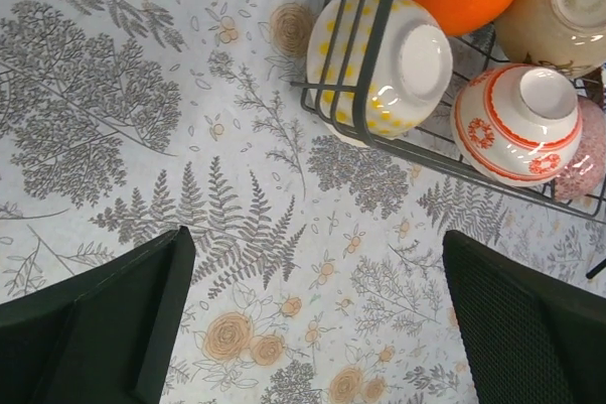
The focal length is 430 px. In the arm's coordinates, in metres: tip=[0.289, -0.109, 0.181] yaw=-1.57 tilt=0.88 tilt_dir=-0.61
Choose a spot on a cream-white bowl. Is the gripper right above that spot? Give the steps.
Cream-white bowl: at (515, 118)
Spot straight below the gripper: (170, 165)
Error right in the image ≈ 0.240 m
Error up in the image ≈ 0.029 m
Image right, in the arm's axes = (cos(yaw), sin(yaw)) = (cos(-1.57), sin(-1.57)) = (0.001, -1.000)
Image up, in the arm's axes = (-sin(yaw), cos(yaw)) = (1.000, 0.001)
Move = error right · image right + error up · image up = 0.240 · (0.001, -1.000) + 0.029 · (1.000, 0.001) = (0.029, -0.240) m
New position = tip + move = (0.289, -0.109) + (0.029, -0.240) = (0.318, -0.349) m
Length of the move = √(0.029² + (-0.240)²) = 0.242 m
Lined up (within 0.02 m)? 0.242 ≥ 0.02, so no
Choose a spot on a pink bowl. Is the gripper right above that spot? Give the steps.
Pink bowl: at (581, 176)
Spot straight below the gripper: (170, 165)
Error right in the image ≈ 0.342 m
Error up in the image ≈ -0.027 m
Image right, in the arm's axes = (cos(yaw), sin(yaw)) = (cos(-1.57), sin(-1.57)) = (0.001, -1.000)
Image up, in the arm's axes = (-sin(yaw), cos(yaw)) = (1.000, 0.001)
Move = error right · image right + error up · image up = 0.342 · (0.001, -1.000) + (-0.027) · (1.000, 0.001) = (-0.027, -0.342) m
New position = tip + move = (0.289, -0.109) + (-0.027, -0.342) = (0.262, -0.451) m
Length of the move = √((-0.027)² + (-0.342)²) = 0.343 m
Lined up (within 0.02 m)? 0.343 ≥ 0.02, so no
